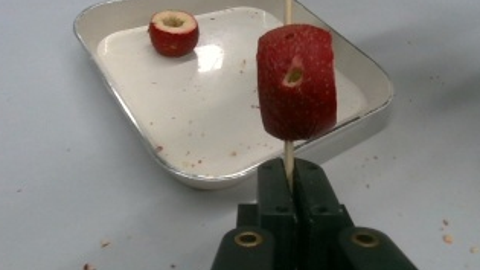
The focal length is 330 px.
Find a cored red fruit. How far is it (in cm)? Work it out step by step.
Position in the image: (296, 86)
Edge pixels: (294, 24), (299, 139)
Apparent size = √((299 − 294)² + (139 − 24)²) = 115 px
Real size ≈ 2.9 cm
Distance from the camera = focal length × real size / apparent size = 330 × 2.9 / 115 = 8.3 cm
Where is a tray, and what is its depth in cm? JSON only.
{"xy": [186, 96], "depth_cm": 18.6}
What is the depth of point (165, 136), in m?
0.167
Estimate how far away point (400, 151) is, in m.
0.191
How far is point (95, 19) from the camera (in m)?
0.198
